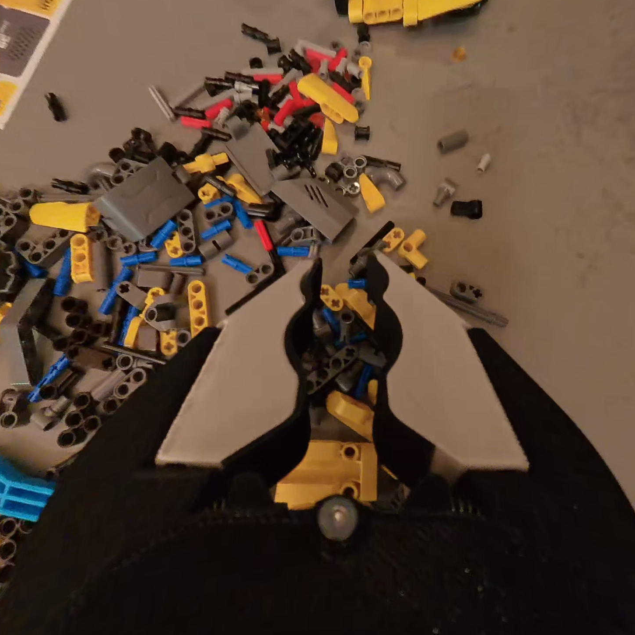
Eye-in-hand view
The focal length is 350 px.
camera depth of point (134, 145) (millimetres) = 187
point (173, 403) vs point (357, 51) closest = point (173, 403)
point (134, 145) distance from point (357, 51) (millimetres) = 137
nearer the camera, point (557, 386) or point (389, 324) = point (389, 324)
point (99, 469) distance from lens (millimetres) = 67
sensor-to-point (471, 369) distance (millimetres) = 81
